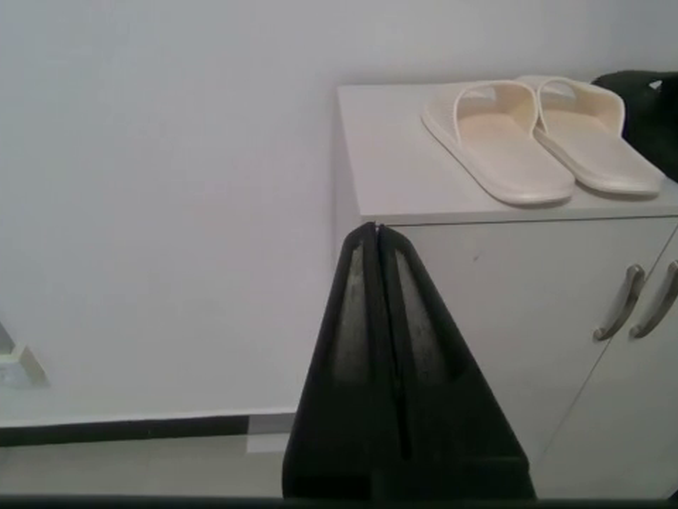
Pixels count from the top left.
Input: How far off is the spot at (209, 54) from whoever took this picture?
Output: I'd say 0.454m.
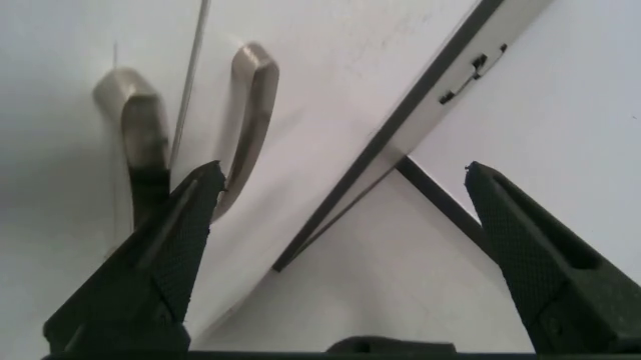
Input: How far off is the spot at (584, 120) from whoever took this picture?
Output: I'd say 0.937m.
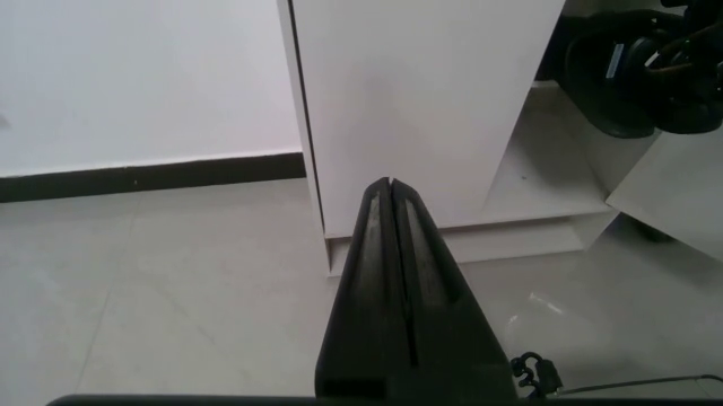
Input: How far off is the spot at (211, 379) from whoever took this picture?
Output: I'd say 0.496m.
